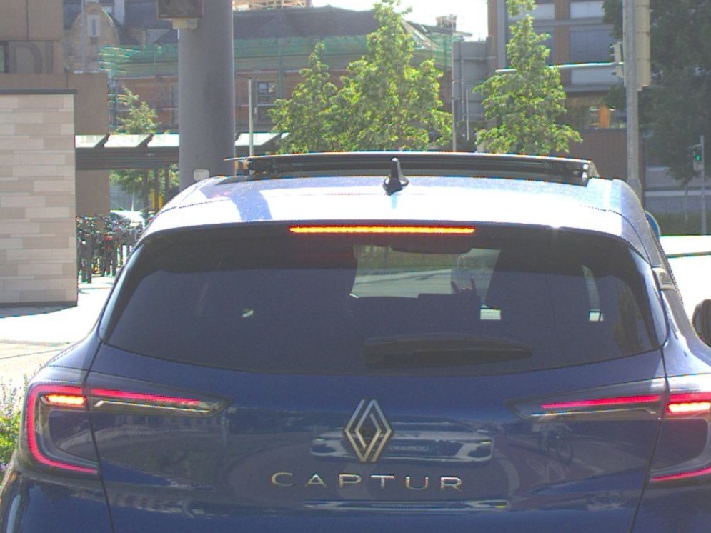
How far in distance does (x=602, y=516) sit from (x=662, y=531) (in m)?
0.12

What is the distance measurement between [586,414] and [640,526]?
0.25 metres

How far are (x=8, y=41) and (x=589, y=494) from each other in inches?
2618

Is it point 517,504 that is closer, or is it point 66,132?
point 517,504

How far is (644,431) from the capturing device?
4953mm

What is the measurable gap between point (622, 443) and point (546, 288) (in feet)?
1.33

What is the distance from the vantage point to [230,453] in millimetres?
4972

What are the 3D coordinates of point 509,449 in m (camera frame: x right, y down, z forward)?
(0.31, 0.37, 4.93)

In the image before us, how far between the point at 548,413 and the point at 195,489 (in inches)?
29.0

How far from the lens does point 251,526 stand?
5.04 meters

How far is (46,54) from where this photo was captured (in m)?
70.2

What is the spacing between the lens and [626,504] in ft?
16.3

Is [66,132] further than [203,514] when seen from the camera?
Yes

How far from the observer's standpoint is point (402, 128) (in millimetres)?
62546

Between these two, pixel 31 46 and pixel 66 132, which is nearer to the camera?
pixel 66 132

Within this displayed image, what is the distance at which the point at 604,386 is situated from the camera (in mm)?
5059

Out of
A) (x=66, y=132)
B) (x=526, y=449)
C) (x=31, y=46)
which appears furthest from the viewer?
(x=31, y=46)

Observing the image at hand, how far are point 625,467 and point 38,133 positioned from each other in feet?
92.1

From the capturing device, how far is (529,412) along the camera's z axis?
494 centimetres

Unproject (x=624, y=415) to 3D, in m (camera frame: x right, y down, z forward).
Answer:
(0.55, 0.30, 5.00)

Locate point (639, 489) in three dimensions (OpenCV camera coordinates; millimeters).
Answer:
(568, 443, 4901)

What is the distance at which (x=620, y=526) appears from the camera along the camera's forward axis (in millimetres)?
4924

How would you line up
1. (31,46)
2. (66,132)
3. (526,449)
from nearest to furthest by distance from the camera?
1. (526,449)
2. (66,132)
3. (31,46)
